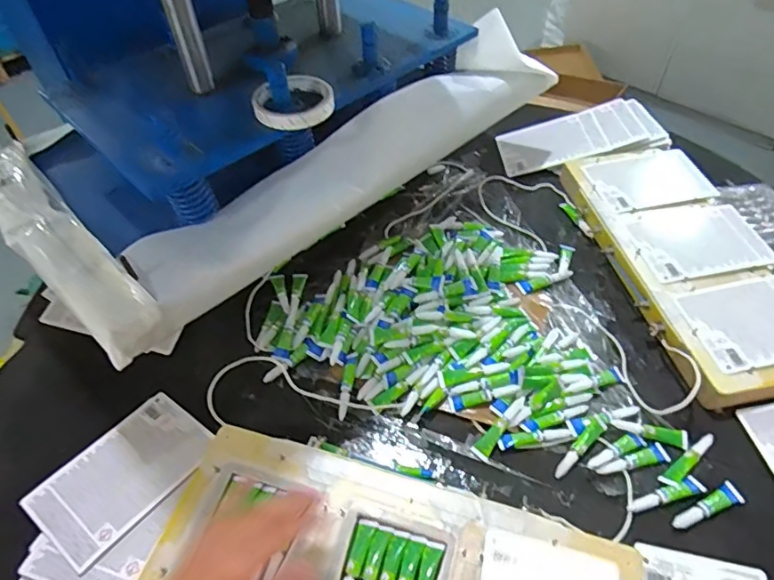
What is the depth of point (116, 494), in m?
0.544
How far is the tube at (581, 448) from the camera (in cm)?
56.1
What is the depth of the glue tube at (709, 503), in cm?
51.8
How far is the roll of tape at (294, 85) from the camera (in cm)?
58.7
